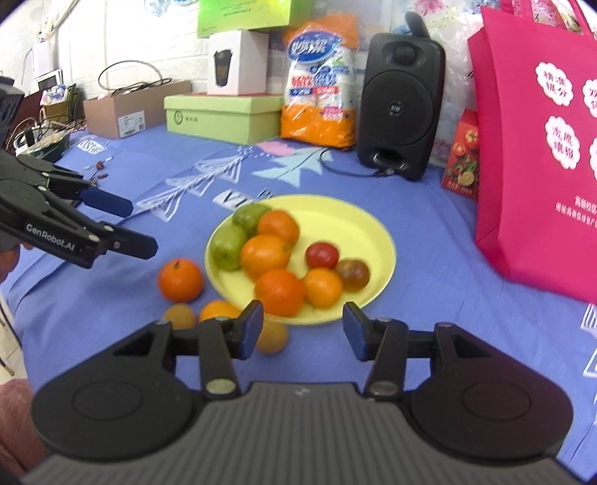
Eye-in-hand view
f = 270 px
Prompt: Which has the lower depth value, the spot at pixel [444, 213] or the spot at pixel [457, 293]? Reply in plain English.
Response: The closer one is the spot at pixel [457, 293].

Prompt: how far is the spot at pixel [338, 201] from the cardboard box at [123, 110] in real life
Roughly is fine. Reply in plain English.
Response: Around 61 centimeters.

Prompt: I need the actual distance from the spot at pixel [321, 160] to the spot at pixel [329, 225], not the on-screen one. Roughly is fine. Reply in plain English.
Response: Straight line: 18 centimeters.

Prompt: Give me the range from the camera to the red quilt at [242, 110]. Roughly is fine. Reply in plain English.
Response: The camera can't see the red quilt from here.

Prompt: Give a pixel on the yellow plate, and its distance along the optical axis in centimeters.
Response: [373, 243], 29 centimeters

